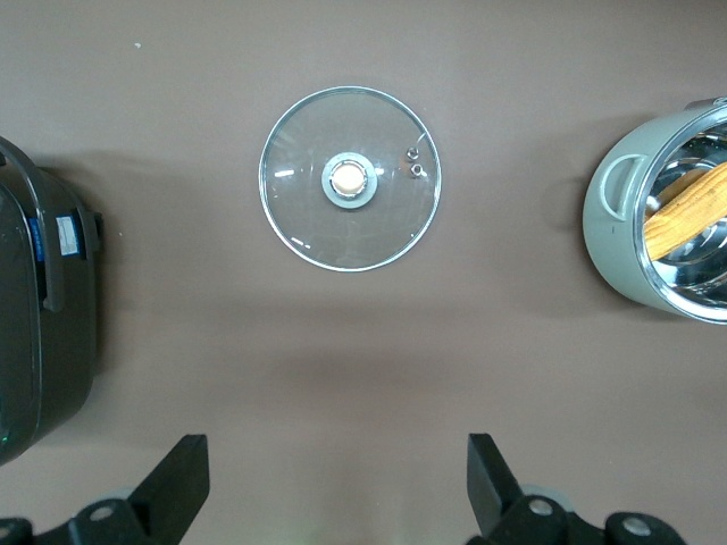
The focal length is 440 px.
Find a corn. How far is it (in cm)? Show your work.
Position in the image: (686, 210)
Edge pixels: (678, 195), (701, 230)
Size in pixels = sqrt((701 - 678)^2 + (230 - 195)^2) = 42 px
Physical size: about 5.1 cm
Distance = focal length * physical size / size in pixels = 440 * 5.1 / 42 = 53.4 cm
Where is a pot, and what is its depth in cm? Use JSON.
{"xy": [618, 244], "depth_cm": 50.3}
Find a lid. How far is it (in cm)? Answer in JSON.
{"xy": [350, 179], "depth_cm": 53.9}
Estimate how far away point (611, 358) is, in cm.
62.5
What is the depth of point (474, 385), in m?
0.632
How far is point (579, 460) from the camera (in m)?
0.649
